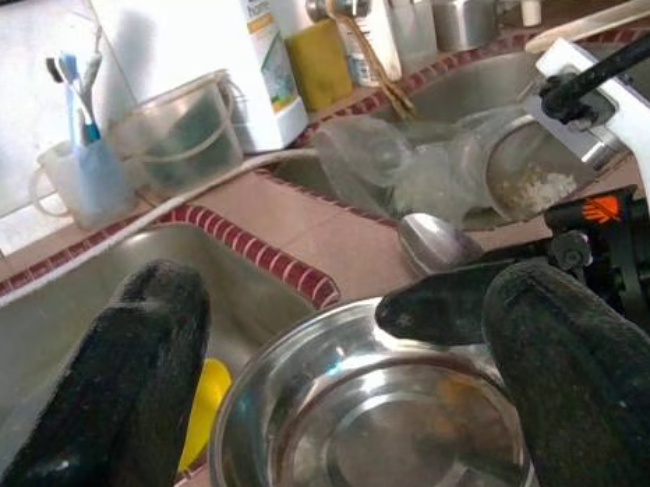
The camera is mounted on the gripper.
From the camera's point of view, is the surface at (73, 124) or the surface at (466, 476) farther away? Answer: The surface at (73, 124), by depth.
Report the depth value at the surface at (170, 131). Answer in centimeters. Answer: Looks like 50.7 cm.
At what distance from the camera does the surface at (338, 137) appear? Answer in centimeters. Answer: Somewhere near 60.0 cm.
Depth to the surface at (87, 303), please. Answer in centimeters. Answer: Maybe 52.4 cm.
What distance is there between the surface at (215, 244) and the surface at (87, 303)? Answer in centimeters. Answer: The distance is about 14.7 cm.
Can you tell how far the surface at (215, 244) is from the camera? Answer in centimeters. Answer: Roughly 48.6 cm from the viewpoint.
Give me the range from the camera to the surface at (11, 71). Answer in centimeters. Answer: 52.0 cm from the camera.
